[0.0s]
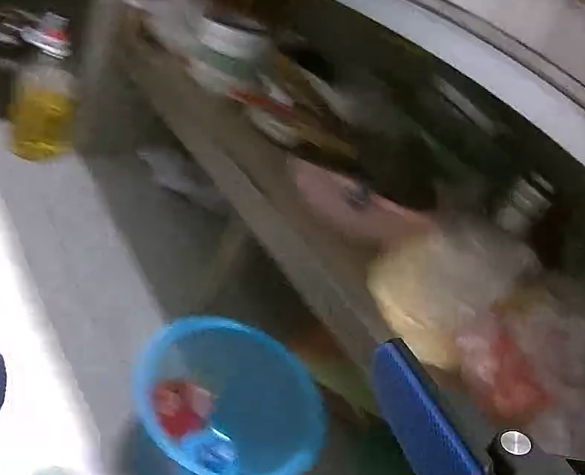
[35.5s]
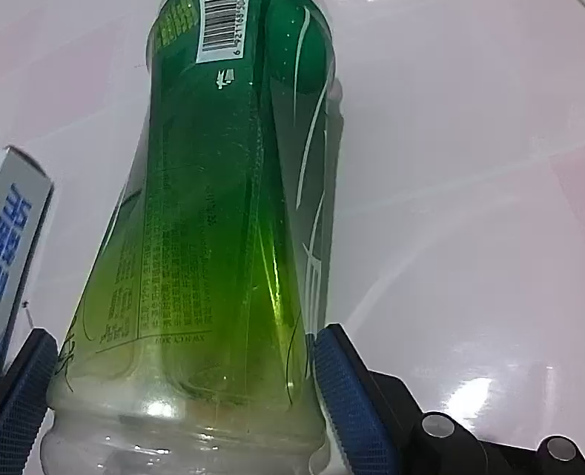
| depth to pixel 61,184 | 21.2 centimeters |
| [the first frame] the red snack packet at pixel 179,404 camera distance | 64.2 centimeters |
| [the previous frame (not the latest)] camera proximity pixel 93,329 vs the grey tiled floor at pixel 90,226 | pixel 93,329 |
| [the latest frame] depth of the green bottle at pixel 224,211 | 9.8 centimeters |
